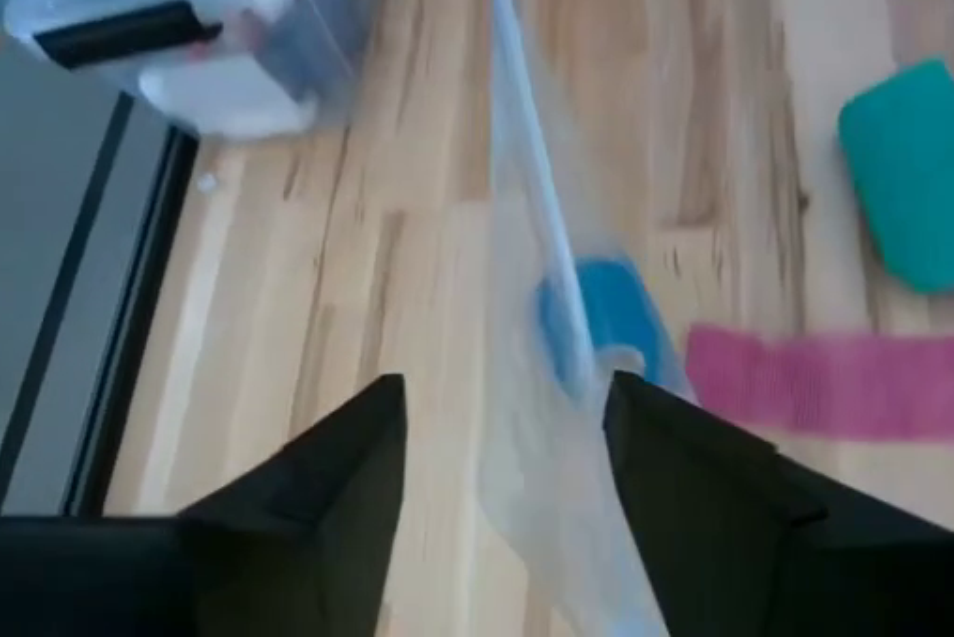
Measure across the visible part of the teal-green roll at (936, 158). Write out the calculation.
Actual size: about 11.3 cm
Edge pixels: (936, 61), (936, 292)
Apparent size = 292 - 61 = 231 px
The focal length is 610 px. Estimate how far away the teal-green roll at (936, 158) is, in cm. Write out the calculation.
Depth = focal length * actual size / apparent size = 610 * 11.3 / 231 = 29.8 cm
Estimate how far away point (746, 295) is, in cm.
32.5
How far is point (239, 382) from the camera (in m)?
0.42
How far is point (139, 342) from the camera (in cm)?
45.9
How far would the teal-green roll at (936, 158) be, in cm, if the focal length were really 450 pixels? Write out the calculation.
Depth = focal length * actual size / apparent size = 450 * 11.3 / 231 = 22.0 cm
